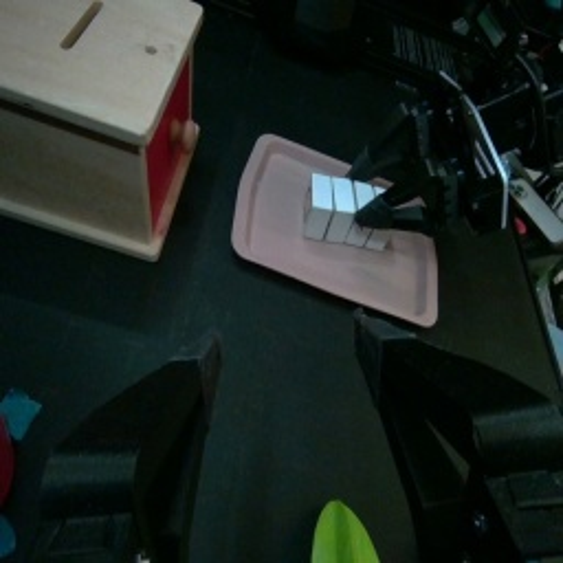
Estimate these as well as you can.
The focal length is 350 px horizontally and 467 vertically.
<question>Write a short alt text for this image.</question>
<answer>A robot gripper reaches toward white blocks on a pink tray, with a wooden box nearby.</answer>
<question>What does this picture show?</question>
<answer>A dark tabletop holds a wooden box with a slot in its lid and a pink tray of white blocks, with a black gripper at the blocks and another gripper's jaws in the foreground beside a bright green object.</answer>
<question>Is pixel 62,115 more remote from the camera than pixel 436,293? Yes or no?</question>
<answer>no</answer>
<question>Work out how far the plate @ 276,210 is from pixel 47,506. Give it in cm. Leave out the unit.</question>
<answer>33</answer>
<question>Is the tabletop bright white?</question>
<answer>No, it's black.</answer>
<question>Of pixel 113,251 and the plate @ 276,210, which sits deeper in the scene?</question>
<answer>plate @ 276,210</answer>
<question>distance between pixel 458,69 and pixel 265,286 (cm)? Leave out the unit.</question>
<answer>56</answer>
